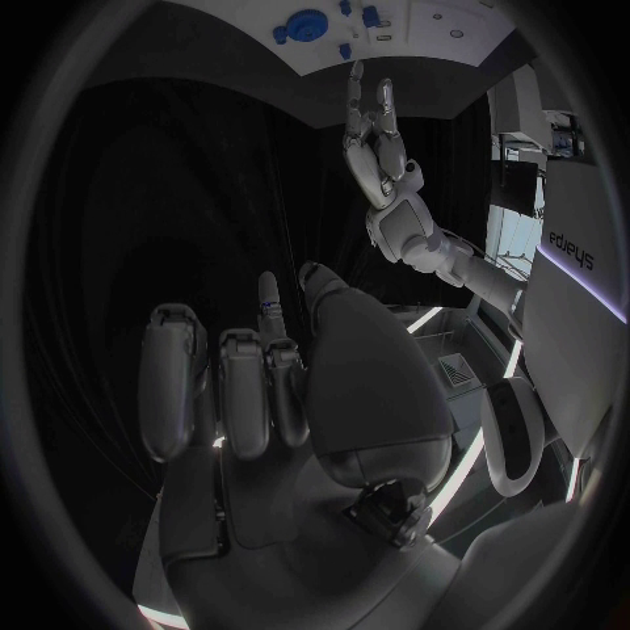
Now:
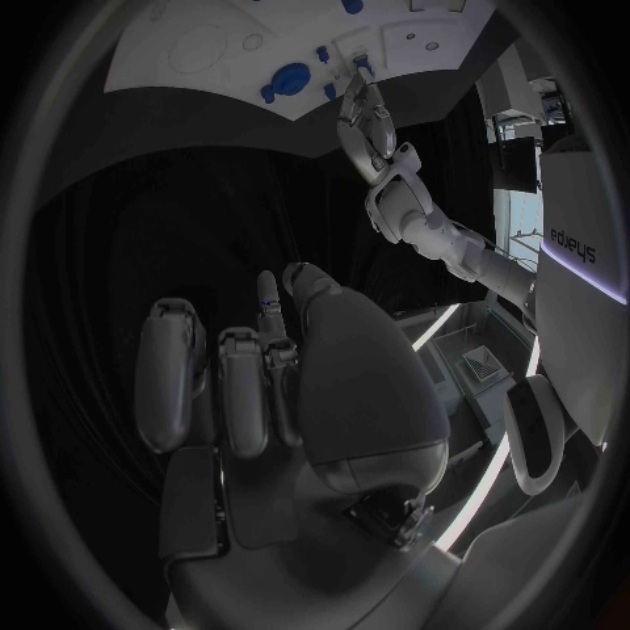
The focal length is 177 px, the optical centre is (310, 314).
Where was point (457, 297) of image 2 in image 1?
[440, 298]
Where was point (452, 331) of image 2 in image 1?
[430, 334]
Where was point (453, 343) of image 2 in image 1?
[430, 345]
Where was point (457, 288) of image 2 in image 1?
[441, 286]
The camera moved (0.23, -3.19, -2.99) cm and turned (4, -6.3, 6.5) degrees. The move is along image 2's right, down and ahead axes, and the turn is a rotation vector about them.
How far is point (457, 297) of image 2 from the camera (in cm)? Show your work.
Match in image 1: (440, 298)
Lens distortion: too large to triangulate
Depth ≈ 120.1 cm
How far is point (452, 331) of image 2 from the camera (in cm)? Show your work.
Match in image 1: (430, 334)
Lens distortion: too large to triangulate
Depth ≈ 282.7 cm
